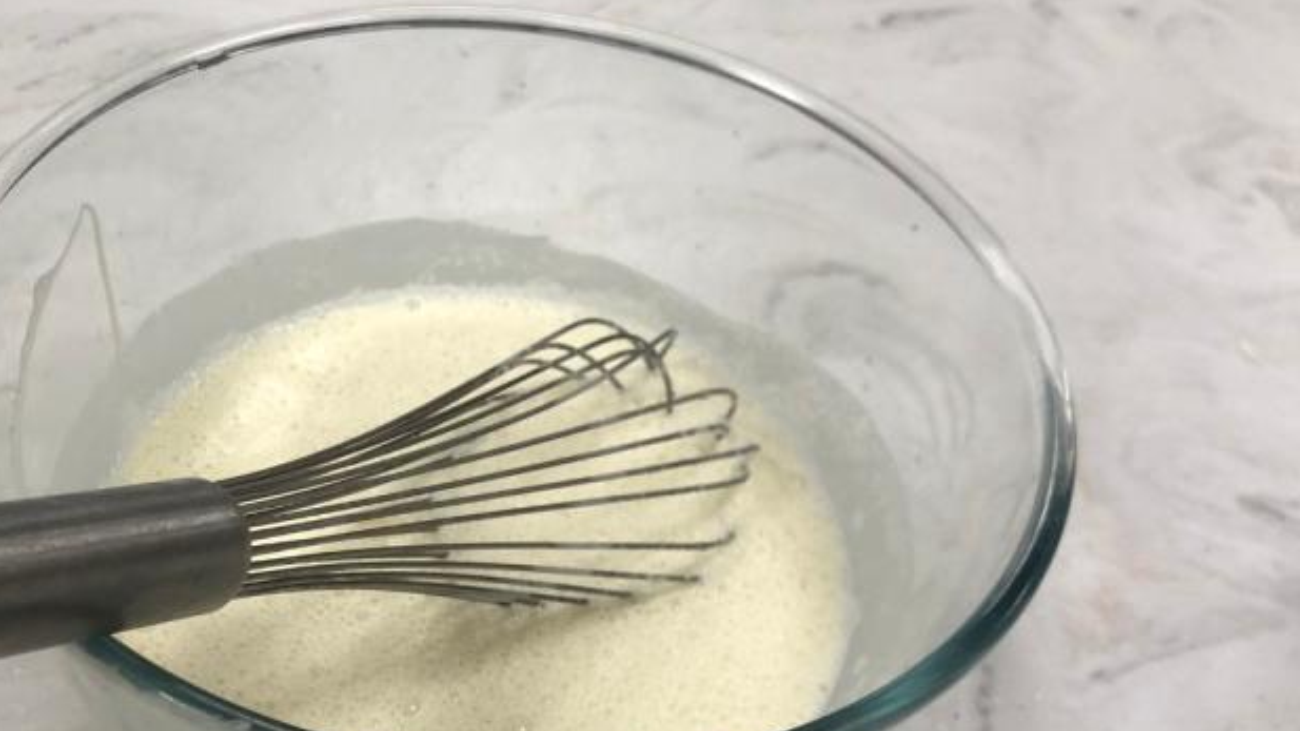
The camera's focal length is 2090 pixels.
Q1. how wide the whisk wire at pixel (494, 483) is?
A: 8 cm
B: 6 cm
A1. B: 6 cm

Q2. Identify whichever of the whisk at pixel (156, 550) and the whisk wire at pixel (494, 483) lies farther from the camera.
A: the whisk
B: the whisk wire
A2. B: the whisk wire

